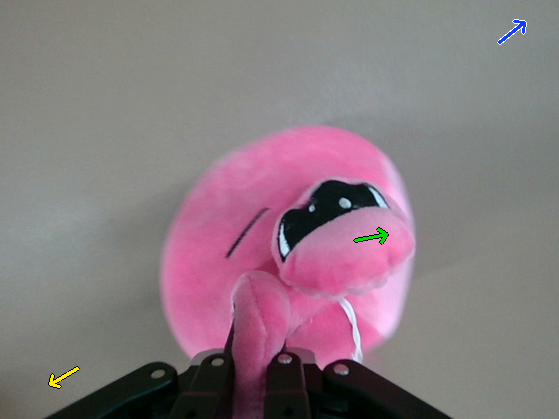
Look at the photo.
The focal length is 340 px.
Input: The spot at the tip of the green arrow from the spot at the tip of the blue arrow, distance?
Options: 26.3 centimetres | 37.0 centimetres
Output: 26.3 centimetres
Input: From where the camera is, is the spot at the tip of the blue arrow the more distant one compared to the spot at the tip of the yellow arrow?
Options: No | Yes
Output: No
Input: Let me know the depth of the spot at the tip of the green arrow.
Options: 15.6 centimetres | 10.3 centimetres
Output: 15.6 centimetres
